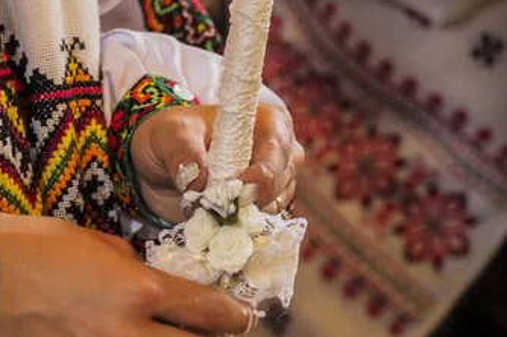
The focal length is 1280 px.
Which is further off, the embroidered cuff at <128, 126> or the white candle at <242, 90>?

The embroidered cuff.

